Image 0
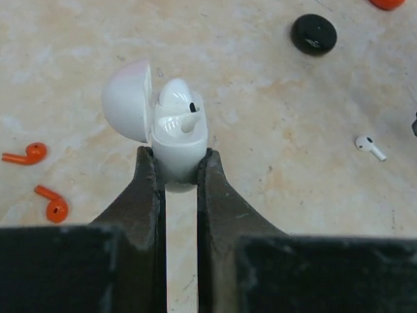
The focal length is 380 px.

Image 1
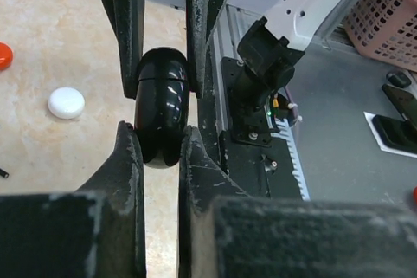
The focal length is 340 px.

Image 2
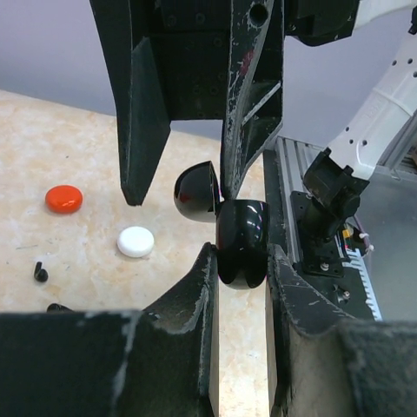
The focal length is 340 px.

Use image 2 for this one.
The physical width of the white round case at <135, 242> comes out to 4.9 cm.
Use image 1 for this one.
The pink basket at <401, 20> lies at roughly 74.5 cm from the camera.
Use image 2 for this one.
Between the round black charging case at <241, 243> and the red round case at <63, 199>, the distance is 45.0 cm.
